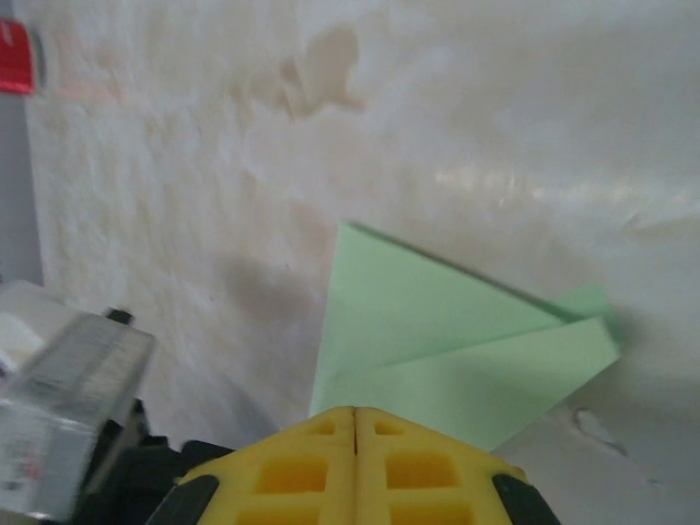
What is the distance between the camera and the spot at pixel x=32, y=59?
(A) 19.6 centimetres
(B) 39.7 centimetres
(B)
What is the distance between the camera and the spot at pixel x=365, y=471?
(A) 6.5 centimetres
(B) 9.2 centimetres
(A)
What is the distance between the camera and the spot at pixel x=490, y=186?
(A) 10.7 centimetres
(B) 17.8 centimetres
(A)
What is the distance between the camera and the spot at pixel x=372, y=187?
(A) 39.9 centimetres
(B) 13.4 centimetres
(C) 7.8 centimetres
(D) 23.1 centimetres
(B)
What is the distance between the camera and the spot at pixel x=112, y=362?
(A) 3.4 centimetres
(B) 22.4 centimetres
(C) 6.4 centimetres
(D) 11.9 centimetres
(D)
What is the distance between the camera and the spot at pixel x=342, y=90?
(A) 13.8 centimetres
(B) 23.2 centimetres
(C) 39.1 centimetres
(A)
How far is the spot at pixel x=365, y=471 located from the spot at pixel x=490, y=186?
(A) 7.4 centimetres
(B) 12.6 centimetres
(A)
